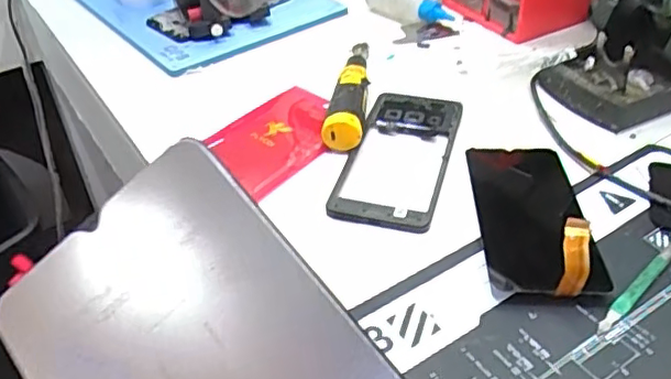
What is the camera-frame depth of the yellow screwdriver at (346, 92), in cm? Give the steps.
Edge pixels: (367, 43), (334, 151)
Physical span parallel to the image plane ≈ 9.9 cm
Span in pixels = √((367 - 334)² + (151 - 43)²) = 113 px
Focal length ≈ 630 px
Distance from the camera = focal length · physical span / span in pixels = 630 · 9.9 / 113 = 55.2 cm
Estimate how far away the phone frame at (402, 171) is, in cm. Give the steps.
Edge pixels: (413, 96), (376, 226)
Physical span parallel to the image plane ≈ 10.6 cm
Span in pixels = √((413 - 376)² + (226 - 96)²) = 135 px
Distance from the camera = focal length · physical span / span in pixels = 630 · 10.6 / 135 = 49.5 cm
